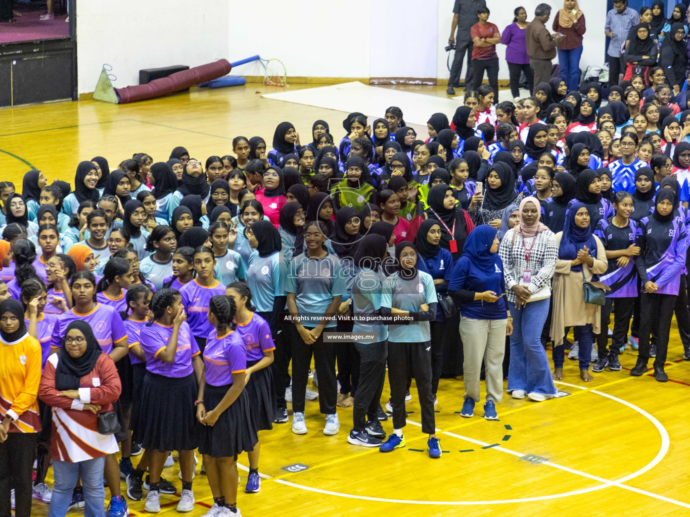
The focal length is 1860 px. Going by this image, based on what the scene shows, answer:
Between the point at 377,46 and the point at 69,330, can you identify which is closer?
the point at 69,330

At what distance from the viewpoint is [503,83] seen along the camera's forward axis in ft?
145

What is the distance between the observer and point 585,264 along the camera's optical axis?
17292mm

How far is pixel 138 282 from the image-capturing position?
45.2 feet

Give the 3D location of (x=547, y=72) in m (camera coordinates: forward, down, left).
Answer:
(37.93, -3.78, -4.11)

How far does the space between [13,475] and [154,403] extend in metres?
1.11

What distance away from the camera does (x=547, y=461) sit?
14325 millimetres

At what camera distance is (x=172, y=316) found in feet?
40.8

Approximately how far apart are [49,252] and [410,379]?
3.39 m

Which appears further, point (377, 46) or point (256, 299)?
point (377, 46)

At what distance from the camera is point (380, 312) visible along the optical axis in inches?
565

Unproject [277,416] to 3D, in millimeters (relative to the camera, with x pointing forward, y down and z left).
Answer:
(15689, 1329, 566)

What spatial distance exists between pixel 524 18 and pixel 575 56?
4.69 feet

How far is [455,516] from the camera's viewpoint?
12.6 meters

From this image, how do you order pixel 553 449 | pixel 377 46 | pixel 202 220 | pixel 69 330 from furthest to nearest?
pixel 377 46
pixel 202 220
pixel 553 449
pixel 69 330

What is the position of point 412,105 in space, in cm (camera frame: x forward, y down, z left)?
(4003, -329, -145)

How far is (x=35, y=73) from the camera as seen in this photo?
38.9 m

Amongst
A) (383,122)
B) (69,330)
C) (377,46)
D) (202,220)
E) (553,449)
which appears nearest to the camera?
(69,330)

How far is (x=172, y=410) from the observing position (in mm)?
12362

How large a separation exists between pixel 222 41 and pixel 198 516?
33.9 metres

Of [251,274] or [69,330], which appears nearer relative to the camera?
[69,330]

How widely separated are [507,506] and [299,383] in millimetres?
2910

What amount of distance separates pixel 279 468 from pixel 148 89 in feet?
92.9
